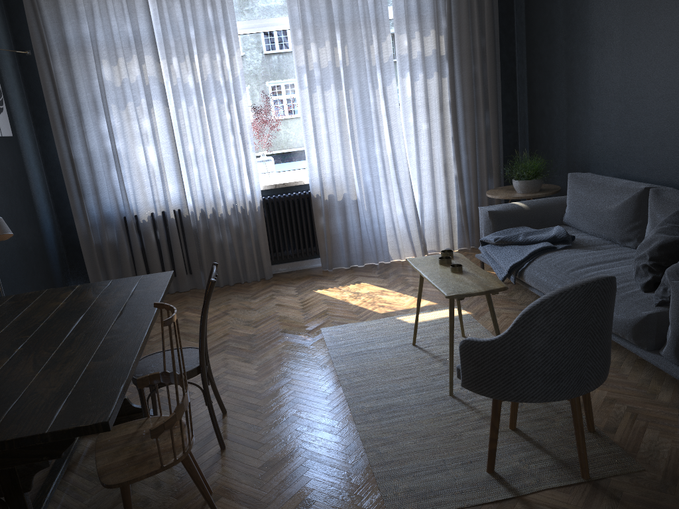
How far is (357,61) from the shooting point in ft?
16.5

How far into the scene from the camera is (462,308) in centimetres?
410

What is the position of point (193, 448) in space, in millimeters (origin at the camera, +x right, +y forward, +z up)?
(-684, 2762, -867)

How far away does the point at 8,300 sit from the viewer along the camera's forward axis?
2.92 metres

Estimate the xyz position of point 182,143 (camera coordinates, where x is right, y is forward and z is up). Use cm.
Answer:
(-132, 494, 101)

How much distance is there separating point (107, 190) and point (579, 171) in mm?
3900

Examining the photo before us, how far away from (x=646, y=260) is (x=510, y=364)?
1266 mm

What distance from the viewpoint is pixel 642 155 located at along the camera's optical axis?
3.91 meters

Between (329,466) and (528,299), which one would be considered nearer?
(329,466)

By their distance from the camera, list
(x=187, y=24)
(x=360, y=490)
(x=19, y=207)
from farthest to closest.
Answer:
(x=187, y=24) > (x=19, y=207) > (x=360, y=490)

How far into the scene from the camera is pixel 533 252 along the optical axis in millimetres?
3750

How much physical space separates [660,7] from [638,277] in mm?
1766

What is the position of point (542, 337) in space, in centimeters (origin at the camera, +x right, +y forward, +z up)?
(70, 204, -26)

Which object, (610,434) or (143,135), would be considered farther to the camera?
(143,135)

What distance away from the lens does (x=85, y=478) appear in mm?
2623

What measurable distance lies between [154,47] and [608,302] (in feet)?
13.4

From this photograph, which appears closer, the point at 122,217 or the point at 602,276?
the point at 602,276

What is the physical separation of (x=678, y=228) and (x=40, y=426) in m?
2.89

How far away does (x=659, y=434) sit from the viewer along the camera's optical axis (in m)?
2.46

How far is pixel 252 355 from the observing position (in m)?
3.73

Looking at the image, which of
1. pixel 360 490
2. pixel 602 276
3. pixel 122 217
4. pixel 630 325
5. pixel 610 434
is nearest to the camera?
pixel 602 276

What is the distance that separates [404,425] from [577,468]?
0.77 meters

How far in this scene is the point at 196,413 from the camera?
122 inches
